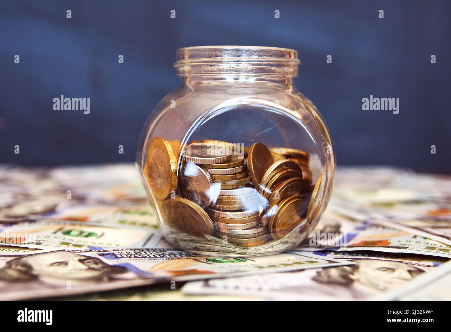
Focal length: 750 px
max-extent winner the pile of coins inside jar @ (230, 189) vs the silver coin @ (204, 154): The pile of coins inside jar.
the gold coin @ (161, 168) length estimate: 1.1 inches.
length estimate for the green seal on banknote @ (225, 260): 0.7 inches.
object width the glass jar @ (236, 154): 3.4 inches.
